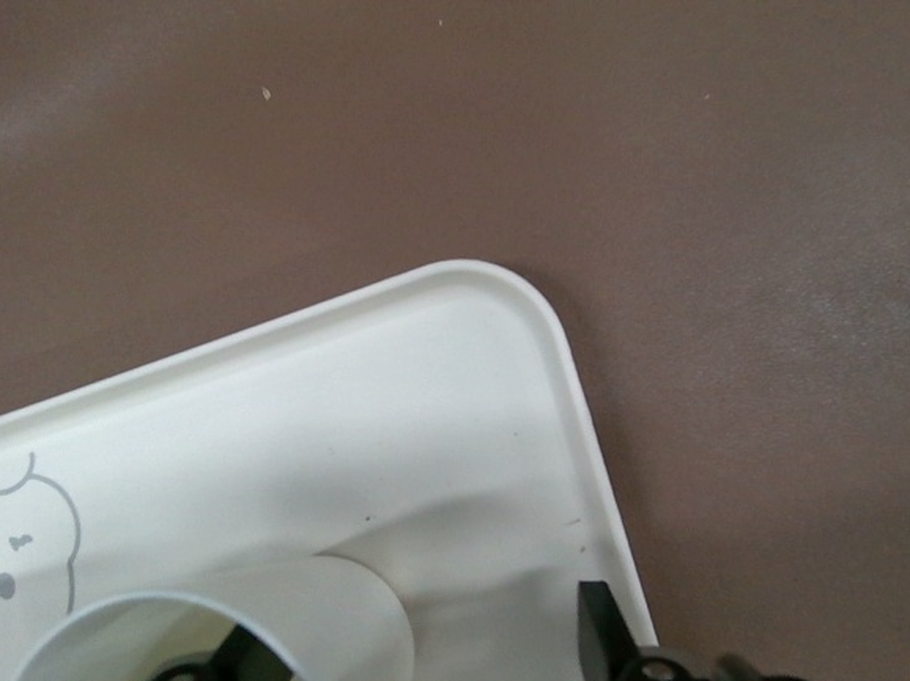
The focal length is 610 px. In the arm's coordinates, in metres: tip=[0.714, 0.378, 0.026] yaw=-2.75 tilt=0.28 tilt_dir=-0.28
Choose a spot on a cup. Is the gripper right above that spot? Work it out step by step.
Cup: pixel (325, 614)
Spot straight below the gripper: (456, 577)
Error right in the picture ≈ -0.024 m
Error up in the picture ≈ 0.000 m
Picture right, in the arm's axes = (cos(yaw), sin(yaw)) = (cos(-2.75), sin(-2.75)) = (-0.924, -0.382)
Picture up, in the arm's axes = (-sin(yaw), cos(yaw)) = (0.382, -0.924)
Move = error right × picture right + error up × picture up = -0.024 × (-0.924, -0.382) + 0.000 × (0.382, -0.924) = (0.022, 0.009) m
Target = tip + move = (0.714, 0.378) + (0.022, 0.009) = (0.736, 0.387) m
Distance to move = √(0.022² + 0.009²) = 0.024 m
Lined up (within 0.02 m)? 0.024 ≥ 0.02, so no
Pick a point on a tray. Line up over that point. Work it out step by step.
Tray: pixel (399, 425)
Spot straight below the gripper: (456, 577)
Error right in the picture ≈ -0.018 m
Error up in the picture ≈ 0.048 m
Picture right, in the arm's axes = (cos(yaw), sin(yaw)) = (cos(-2.75), sin(-2.75)) = (-0.924, -0.382)
Picture up, in the arm's axes = (-sin(yaw), cos(yaw)) = (0.382, -0.924)
Move = error right × picture right + error up × picture up = -0.018 × (-0.924, -0.382) + 0.048 × (0.382, -0.924) = (0.035, -0.037) m
Target = tip + move = (0.714, 0.378) + (0.035, -0.037) = (0.749, 0.341) m
Distance to move = √(0.035² + (-0.037)²) = 0.051 m
Already lined up (within 0.02 m)? 0.051 ≥ 0.02, so no
